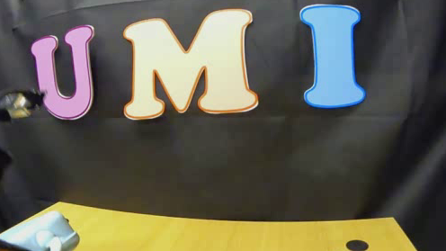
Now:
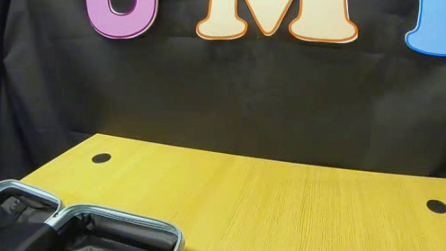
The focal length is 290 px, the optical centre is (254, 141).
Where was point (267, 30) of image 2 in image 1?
[180, 107]
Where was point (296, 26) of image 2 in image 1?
[204, 101]
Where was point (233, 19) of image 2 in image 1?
[152, 100]
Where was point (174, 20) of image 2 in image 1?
[108, 101]
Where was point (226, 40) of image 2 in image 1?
[149, 119]
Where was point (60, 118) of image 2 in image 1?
[28, 187]
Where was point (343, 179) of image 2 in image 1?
[265, 231]
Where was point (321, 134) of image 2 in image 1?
[243, 192]
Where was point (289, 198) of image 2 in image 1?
out of view
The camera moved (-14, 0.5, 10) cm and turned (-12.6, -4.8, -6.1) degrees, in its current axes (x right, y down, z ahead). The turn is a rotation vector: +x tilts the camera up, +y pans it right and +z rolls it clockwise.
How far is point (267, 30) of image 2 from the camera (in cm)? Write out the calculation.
Match in image 1: (180, 107)
Lens distortion: too large to triangulate
Depth ~ 62.1 cm
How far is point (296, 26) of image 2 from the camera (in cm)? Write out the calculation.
Match in image 1: (204, 101)
Lens distortion: too large to triangulate
Depth ~ 60.7 cm
